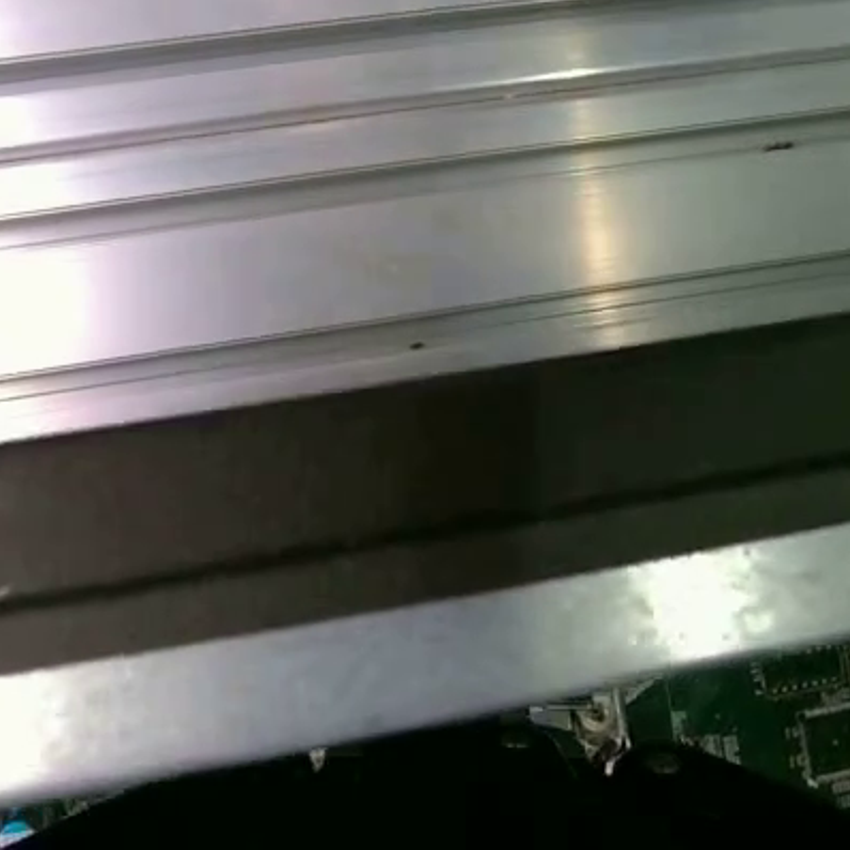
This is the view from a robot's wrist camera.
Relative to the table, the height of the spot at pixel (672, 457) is 0.171 metres.
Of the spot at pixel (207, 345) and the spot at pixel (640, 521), the spot at pixel (640, 521) is higher.
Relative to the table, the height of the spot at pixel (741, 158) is 0.000 metres.
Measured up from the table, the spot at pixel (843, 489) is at 0.170 metres.
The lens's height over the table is 0.216 metres.
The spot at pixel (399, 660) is 0.170 metres above the table.
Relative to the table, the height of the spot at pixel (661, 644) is 0.170 metres.
